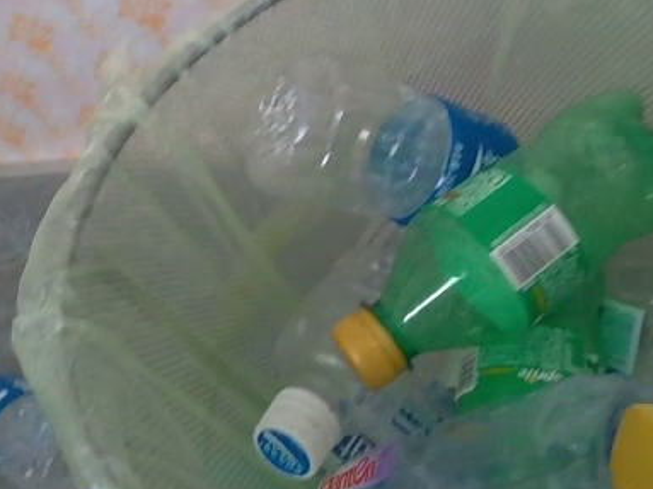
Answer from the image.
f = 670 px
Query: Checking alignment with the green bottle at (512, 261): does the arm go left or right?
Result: right
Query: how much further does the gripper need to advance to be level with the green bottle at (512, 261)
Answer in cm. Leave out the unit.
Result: 14
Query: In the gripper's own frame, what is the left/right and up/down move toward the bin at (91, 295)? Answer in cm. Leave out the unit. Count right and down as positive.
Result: (-7, 6)
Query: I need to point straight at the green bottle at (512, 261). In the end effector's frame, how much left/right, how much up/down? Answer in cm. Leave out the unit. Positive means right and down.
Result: (9, 6)
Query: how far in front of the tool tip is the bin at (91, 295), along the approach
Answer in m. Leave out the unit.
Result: 0.12
